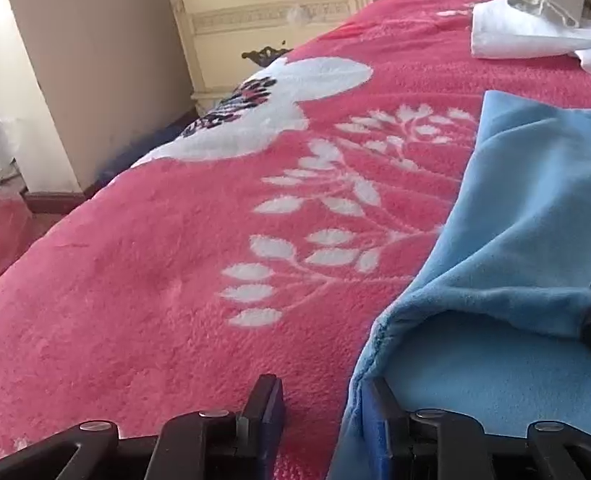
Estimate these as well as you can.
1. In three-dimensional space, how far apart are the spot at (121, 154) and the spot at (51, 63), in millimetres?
317 mm
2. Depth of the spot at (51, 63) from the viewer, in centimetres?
116 cm
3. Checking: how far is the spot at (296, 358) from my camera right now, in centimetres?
18 cm
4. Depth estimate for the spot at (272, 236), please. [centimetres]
24 cm
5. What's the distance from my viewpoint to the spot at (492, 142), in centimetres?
24 cm
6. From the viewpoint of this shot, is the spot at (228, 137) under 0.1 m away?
no
